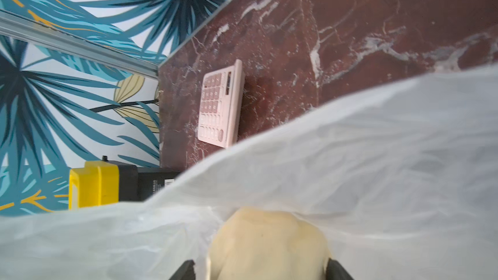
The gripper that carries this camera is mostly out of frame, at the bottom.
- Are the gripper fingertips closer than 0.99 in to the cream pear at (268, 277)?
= Yes.
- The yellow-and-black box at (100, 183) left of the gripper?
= Yes.
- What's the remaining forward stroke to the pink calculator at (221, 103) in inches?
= 10.2
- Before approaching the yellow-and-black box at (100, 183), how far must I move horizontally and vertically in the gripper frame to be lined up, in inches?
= left: 10.2 and down: 3.3
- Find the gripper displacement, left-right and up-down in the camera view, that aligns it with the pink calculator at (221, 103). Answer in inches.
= left: 2.5 and up: 0.9
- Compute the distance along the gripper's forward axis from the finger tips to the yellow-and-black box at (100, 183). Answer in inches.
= 7.9
